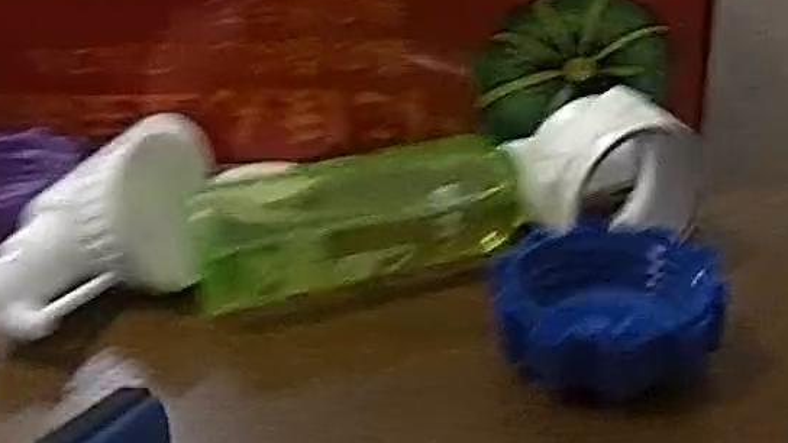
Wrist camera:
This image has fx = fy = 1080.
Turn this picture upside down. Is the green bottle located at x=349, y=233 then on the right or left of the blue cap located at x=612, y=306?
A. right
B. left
A.

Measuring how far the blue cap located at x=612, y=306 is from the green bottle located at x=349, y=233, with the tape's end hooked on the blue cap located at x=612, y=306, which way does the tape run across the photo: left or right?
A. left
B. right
A.

